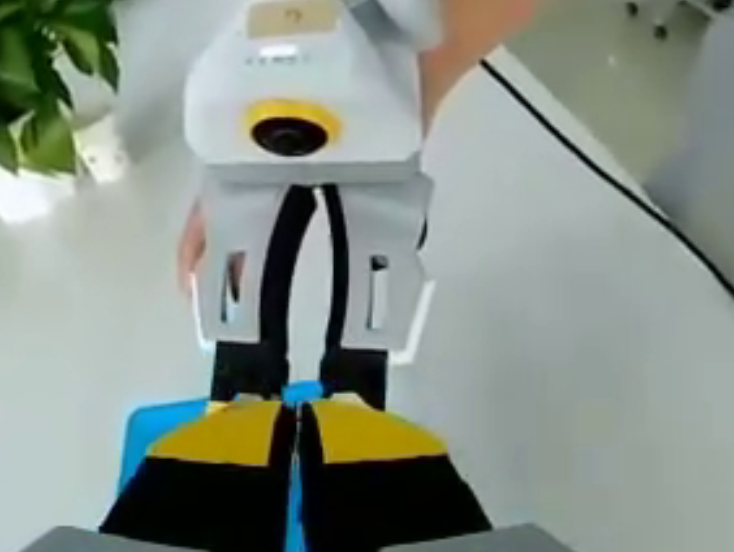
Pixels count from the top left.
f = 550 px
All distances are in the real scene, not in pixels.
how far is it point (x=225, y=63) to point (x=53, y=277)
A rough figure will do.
About 45 cm.
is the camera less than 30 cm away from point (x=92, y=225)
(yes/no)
No.
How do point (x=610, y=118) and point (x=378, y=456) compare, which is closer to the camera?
Point (x=378, y=456).
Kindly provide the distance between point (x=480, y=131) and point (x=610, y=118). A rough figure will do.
About 154 cm.
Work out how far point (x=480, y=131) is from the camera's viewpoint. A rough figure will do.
About 54 cm.
